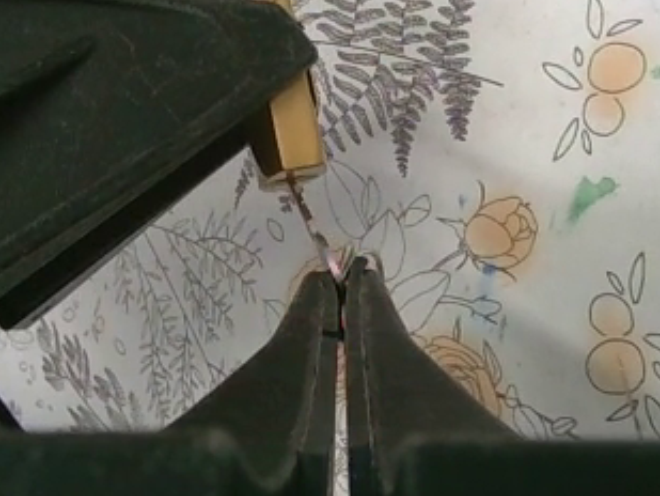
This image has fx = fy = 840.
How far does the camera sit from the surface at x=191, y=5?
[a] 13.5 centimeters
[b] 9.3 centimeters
[a] 13.5 centimeters

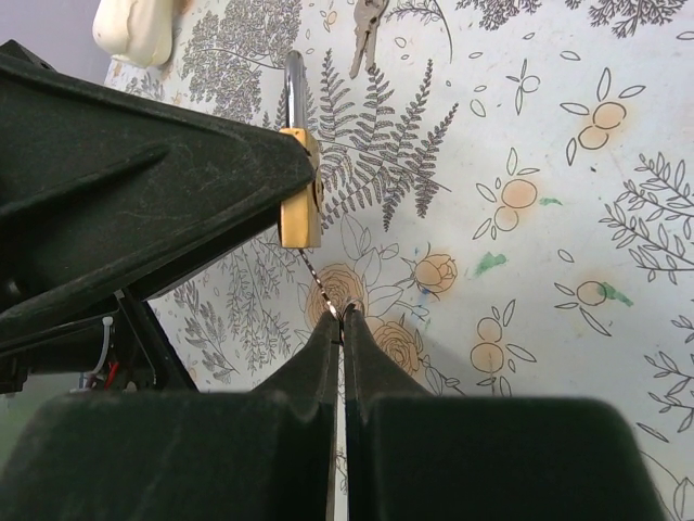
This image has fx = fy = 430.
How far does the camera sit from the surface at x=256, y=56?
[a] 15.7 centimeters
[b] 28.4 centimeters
[b] 28.4 centimeters

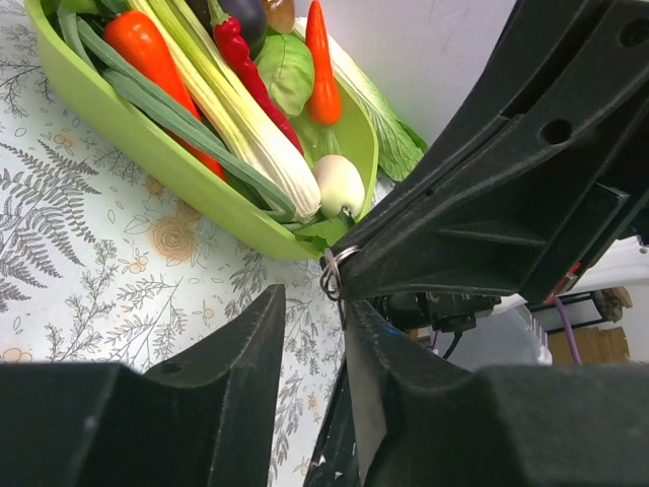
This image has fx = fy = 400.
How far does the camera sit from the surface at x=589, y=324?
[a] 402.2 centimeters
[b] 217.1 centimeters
[b] 217.1 centimeters

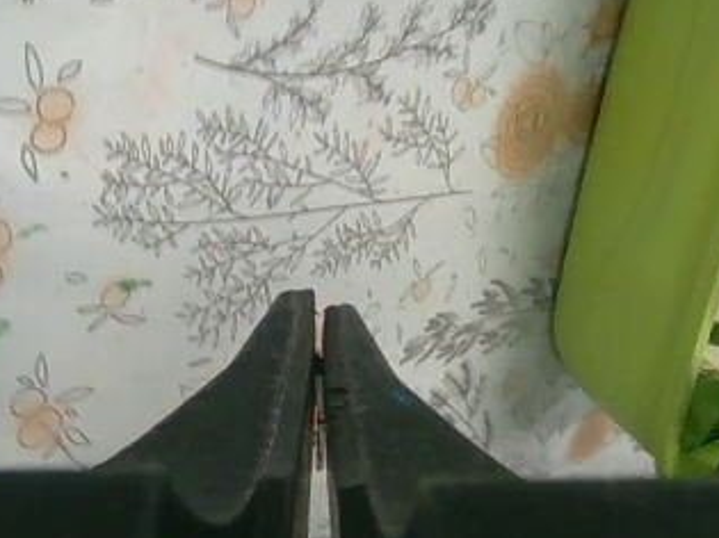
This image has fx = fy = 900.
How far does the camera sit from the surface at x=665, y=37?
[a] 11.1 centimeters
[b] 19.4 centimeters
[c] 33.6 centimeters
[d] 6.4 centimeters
[c] 33.6 centimeters

